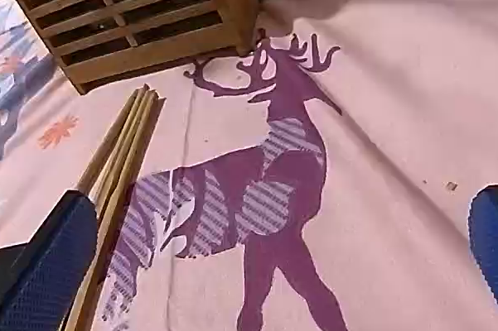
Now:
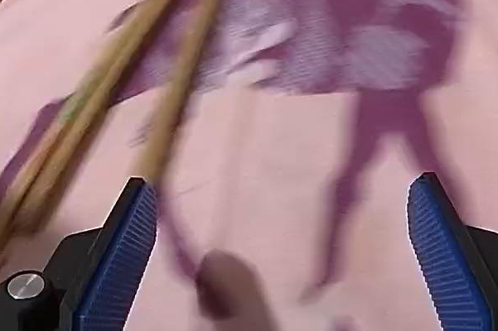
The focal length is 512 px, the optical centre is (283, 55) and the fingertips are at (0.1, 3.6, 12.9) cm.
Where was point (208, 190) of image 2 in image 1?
out of view
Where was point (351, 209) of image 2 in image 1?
out of view
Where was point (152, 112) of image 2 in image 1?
[110, 295]
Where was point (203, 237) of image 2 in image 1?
out of view
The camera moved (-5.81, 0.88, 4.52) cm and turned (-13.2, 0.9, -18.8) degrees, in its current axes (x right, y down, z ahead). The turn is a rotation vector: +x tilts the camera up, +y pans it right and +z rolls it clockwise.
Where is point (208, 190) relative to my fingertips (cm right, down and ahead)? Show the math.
Match in image 1: out of view, so can't triangulate
Estimated depth: about 14.9 cm
Right of the camera: about -2.3 cm
Down from the camera: about 4.1 cm
Offset = (right, down, depth) - fingertips = (-2.3, 4.1, 14.9) - (0.1, 3.6, 12.9) = (-2.4, 0.5, 2.0) cm
If I closed now, would that point be between the fingertips? no
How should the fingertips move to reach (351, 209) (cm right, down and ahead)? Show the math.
Match in image 1: out of view, so can't triangulate
Estimated depth: about 13.9 cm
Right of the camera: about 1.9 cm
Down from the camera: about 4.4 cm
Offset = (right, down, depth) - fingertips = (1.9, 4.4, 13.9) - (0.1, 3.6, 12.9) = (1.8, 0.8, 1.0) cm
If I closed now, would that point be between the fingertips? maybe
